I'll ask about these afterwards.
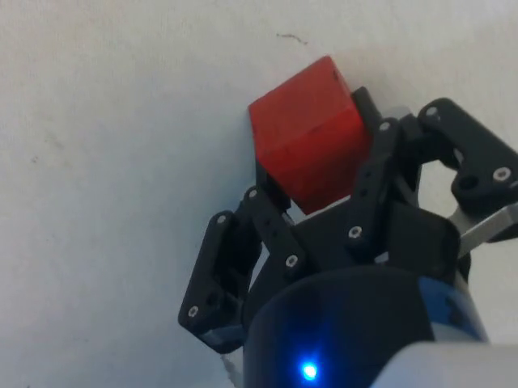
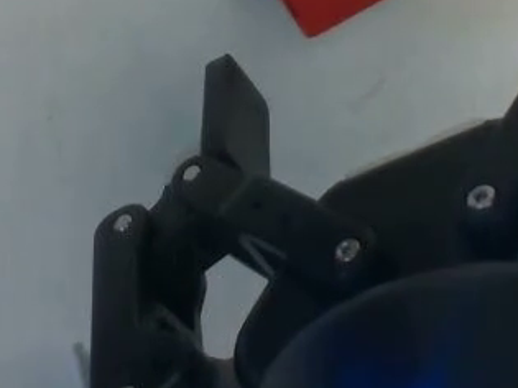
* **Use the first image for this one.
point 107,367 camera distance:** 38.1 cm.
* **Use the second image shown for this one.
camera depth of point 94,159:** 37.9 cm.
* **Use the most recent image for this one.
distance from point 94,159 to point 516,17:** 16.5 cm.
